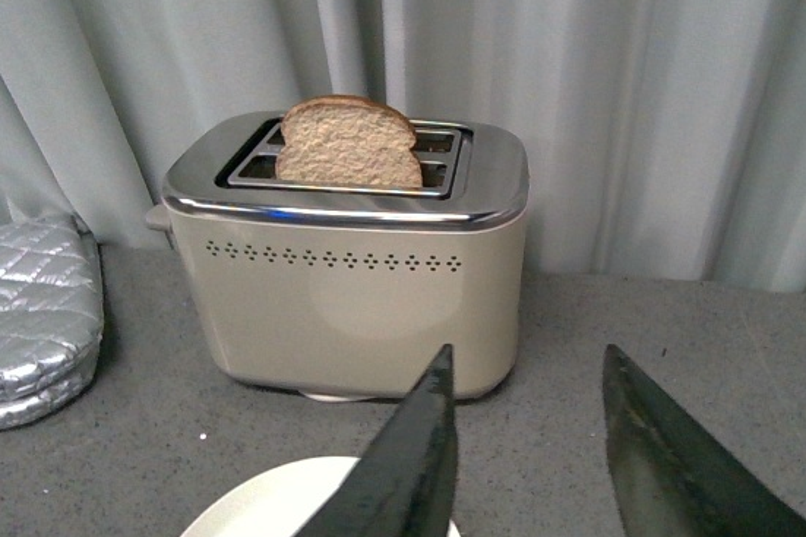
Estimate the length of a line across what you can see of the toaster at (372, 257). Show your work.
Physical size ≈ 23.8 cm
Endpoints: (176, 248), (520, 265)
Size in pixels = sqrt((520 - 176)^2 + (265 - 248)^2) = 344 px
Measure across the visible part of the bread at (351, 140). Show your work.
Physical size ≈ 9.1 cm
Endpoints: (283, 138), (414, 143)
Size in pixels = sqrt((414 - 283)^2 + (143 - 138)^2) = 131 px
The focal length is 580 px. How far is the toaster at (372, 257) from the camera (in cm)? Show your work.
Distance = focal length * physical size / size in pixels = 580 * 23.8 / 344 = 40.1 cm
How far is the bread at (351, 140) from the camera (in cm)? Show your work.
Distance = focal length * physical size / size in pixels = 580 * 9.1 / 131 = 40.3 cm
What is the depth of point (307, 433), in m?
0.440
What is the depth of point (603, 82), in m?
0.540
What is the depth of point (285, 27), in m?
0.529
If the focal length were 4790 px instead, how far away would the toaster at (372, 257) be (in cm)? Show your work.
Distance = focal length * physical size / size in pixels = 4790 * 23.8 / 344 = 331.4 cm
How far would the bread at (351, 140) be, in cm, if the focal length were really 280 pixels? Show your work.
Distance = focal length * physical size / size in pixels = 280 * 9.1 / 131 = 19.5 cm
